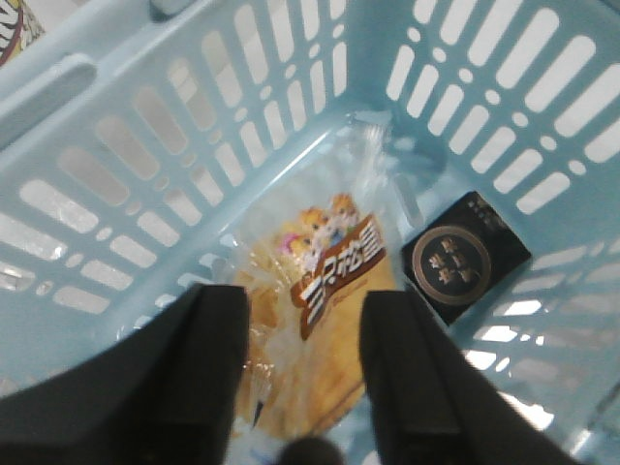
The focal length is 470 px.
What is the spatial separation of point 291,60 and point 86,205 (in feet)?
0.428

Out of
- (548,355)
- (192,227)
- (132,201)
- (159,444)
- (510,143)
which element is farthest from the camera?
(192,227)

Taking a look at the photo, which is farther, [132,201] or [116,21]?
[132,201]

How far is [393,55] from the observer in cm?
29.8

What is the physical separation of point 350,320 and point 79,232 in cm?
13.7

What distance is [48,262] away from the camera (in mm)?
231

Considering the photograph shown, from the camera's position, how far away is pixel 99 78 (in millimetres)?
185

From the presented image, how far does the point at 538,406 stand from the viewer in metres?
0.175

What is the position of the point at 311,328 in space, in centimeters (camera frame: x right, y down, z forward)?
(0.0, 5.3, 21.4)

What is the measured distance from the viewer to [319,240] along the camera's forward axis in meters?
0.233

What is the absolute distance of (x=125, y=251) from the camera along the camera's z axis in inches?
10.80

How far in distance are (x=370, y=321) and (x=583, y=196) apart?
0.201m

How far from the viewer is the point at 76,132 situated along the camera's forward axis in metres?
0.191

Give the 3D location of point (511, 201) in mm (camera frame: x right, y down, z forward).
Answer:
(128, -6, 305)

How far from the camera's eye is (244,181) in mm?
323

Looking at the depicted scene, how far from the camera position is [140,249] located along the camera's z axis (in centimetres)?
28.5

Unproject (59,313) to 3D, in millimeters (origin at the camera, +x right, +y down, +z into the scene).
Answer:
(-136, 56, 260)

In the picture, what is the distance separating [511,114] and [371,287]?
5.01 inches

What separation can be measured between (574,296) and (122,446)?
8.30 inches

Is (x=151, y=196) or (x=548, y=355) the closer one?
(x=548, y=355)

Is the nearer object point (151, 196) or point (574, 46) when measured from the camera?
point (574, 46)

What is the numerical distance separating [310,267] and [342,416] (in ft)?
0.216

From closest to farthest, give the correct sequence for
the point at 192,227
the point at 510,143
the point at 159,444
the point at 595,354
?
1. the point at 159,444
2. the point at 595,354
3. the point at 510,143
4. the point at 192,227
